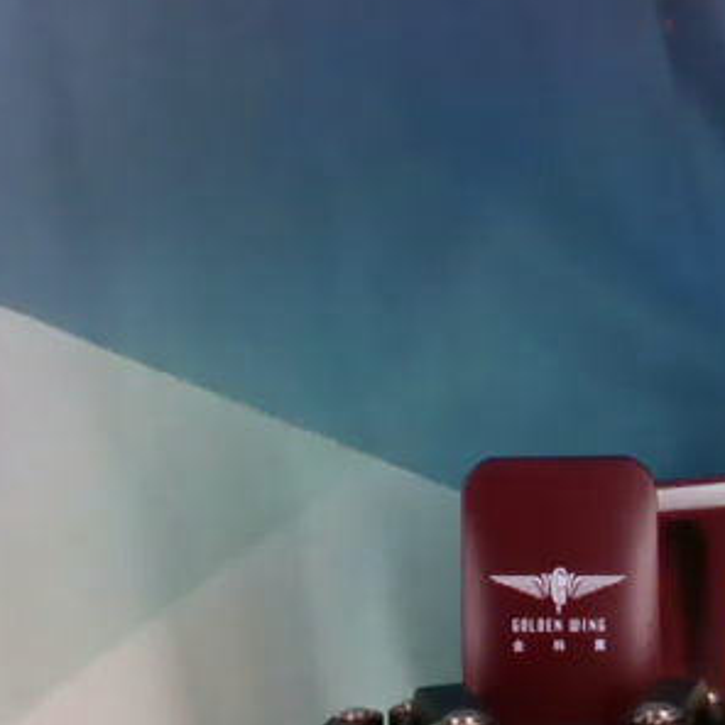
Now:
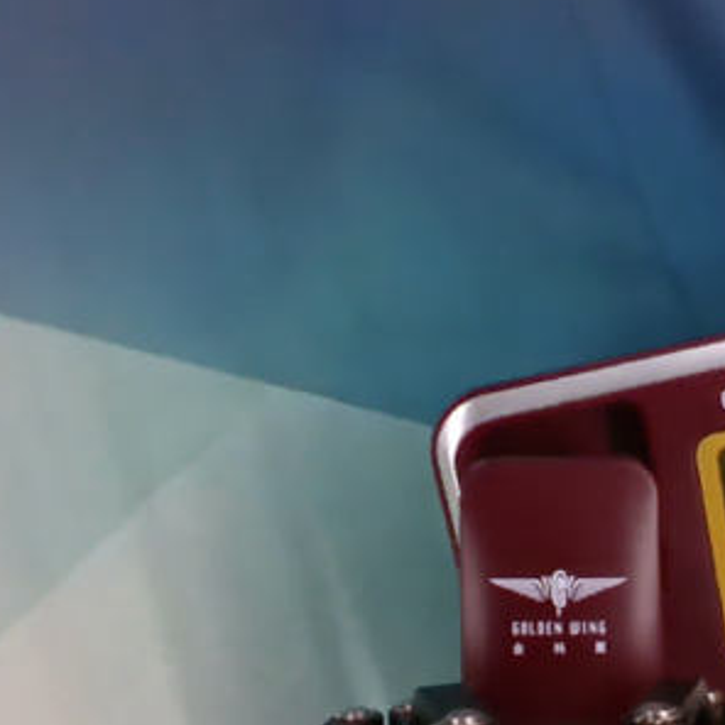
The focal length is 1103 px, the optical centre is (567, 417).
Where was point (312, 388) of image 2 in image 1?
[407, 465]
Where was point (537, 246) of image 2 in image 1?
[625, 364]
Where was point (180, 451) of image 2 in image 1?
[283, 507]
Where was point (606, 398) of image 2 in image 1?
[674, 515]
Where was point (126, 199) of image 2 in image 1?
[270, 280]
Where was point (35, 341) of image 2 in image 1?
[173, 394]
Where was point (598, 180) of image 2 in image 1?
[687, 312]
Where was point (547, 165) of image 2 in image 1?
[643, 294]
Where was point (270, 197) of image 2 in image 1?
[395, 293]
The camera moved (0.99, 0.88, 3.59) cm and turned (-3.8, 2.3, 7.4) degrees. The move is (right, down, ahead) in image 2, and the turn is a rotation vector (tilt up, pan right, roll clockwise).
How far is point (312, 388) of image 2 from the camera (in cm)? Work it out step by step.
Match in image 1: (407, 465)
Lens distortion: small
Without the rotation = (407, 465) rotated by (3.8, -2.3, -7.4) degrees = (365, 415)
Shift in x = 365 − 312 = 53 px
Pixels from centre = 365 − 567 = -202 px
Depth = (focal length × move right − pixels from centre × move ahead) / shift = (1103 × 0.99 − (-202) × 3.59) / 53 = (1091.97 − (-725.18)) / 53 = 1817.15 / 53 = 34.3 cm
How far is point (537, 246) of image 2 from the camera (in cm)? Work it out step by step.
Match in image 1: (625, 364)
Lens distortion: small
Without the rotation = (625, 364) rotated by (3.8, -2.3, -7.4) degrees = (569, 286)
Shift in y = 286 − 246 = 40 px
Pixels from centre = 286 − 417 = -131 px
Depth = (focal length × move down − pixels from centre × move ahead) / shift = (1103 × 0.88 − (-131) × 3.59) / 40 = (970.64 − (-470.29)) / 40 = 1440.93 / 40 = 36.0 cm
